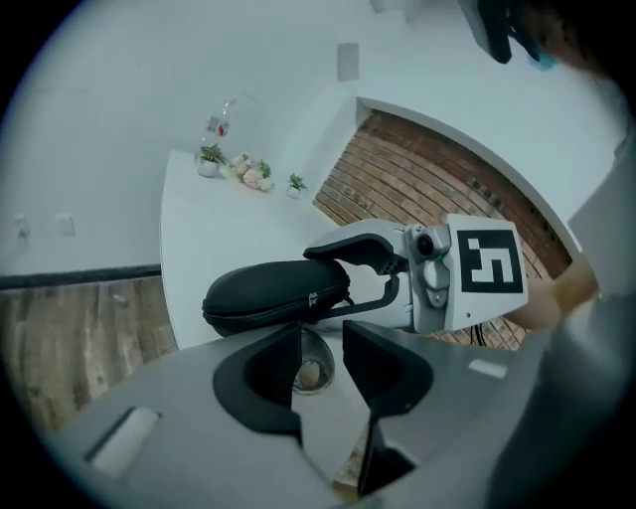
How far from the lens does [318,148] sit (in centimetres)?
70.6

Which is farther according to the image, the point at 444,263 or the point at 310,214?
the point at 310,214

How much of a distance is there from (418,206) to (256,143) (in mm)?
832

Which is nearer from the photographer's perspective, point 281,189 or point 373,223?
point 373,223

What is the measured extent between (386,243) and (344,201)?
0.74 m

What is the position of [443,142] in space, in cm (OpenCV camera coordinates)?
(60.7, -53.3, 51.6)

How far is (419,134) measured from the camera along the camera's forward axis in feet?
1.88

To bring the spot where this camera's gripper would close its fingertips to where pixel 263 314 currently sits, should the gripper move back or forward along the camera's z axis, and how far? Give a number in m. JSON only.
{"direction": "back", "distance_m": 0.022}

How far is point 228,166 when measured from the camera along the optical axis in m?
0.42

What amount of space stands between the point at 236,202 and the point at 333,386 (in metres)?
0.36

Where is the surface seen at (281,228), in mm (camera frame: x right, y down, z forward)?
(-85, -50, 324)

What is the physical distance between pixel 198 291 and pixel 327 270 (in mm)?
127

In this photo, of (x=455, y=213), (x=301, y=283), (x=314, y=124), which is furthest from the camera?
(x=314, y=124)

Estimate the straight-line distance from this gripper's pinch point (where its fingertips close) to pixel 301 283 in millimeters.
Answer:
36

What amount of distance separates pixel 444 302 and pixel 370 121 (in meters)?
1.02

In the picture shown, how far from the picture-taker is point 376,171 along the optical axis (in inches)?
28.34

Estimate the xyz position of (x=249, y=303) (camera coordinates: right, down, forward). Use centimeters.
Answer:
(-4.4, 3.3, 8.5)

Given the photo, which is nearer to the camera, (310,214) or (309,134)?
(310,214)

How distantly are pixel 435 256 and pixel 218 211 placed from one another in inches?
12.51

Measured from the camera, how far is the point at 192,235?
161 millimetres

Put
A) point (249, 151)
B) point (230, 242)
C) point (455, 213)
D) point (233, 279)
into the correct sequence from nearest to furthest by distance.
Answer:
point (233, 279)
point (230, 242)
point (455, 213)
point (249, 151)

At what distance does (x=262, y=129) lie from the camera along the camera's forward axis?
0.57m

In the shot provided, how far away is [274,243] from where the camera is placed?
0.26m

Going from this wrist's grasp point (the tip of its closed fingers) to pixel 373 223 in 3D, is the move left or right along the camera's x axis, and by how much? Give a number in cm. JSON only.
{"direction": "right", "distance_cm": 5.0}

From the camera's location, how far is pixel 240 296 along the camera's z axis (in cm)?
8.6

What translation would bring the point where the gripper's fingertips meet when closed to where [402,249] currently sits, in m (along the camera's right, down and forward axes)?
(0.075, -0.055, 0.029)

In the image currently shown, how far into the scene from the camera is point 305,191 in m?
0.85
